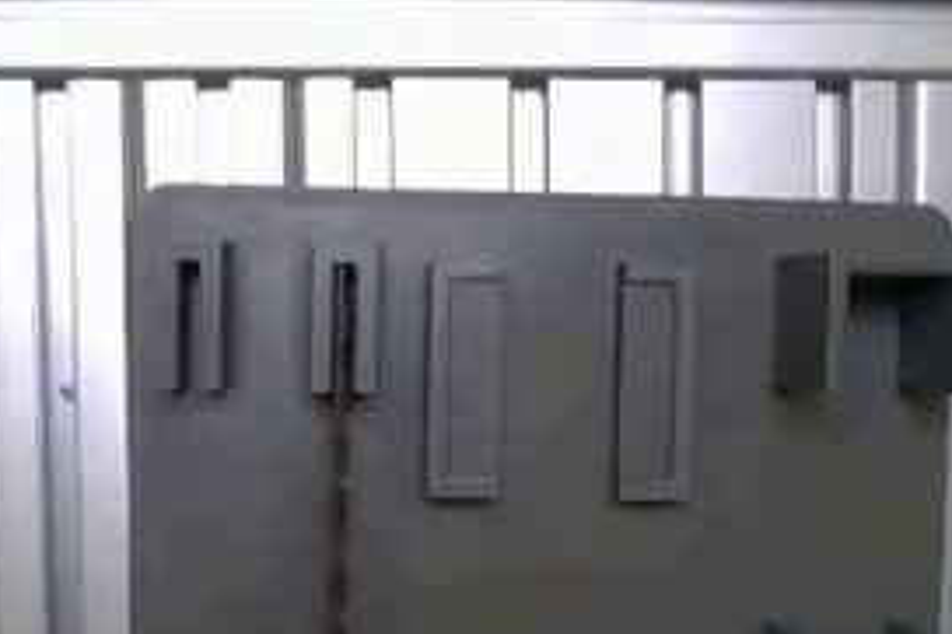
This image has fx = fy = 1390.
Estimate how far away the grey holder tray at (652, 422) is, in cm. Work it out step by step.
Actual size ≈ 20.1 cm
Edge pixels: (134, 607), (925, 625)
Apparent size = √((925 - 134)² + (625 - 607)²) = 791 px
Distance = focal length · actual size / apparent size = 1390 · 20.1 / 791 = 35.3 cm
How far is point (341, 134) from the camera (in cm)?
34.5
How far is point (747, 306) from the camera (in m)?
0.35
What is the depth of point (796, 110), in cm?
35.3
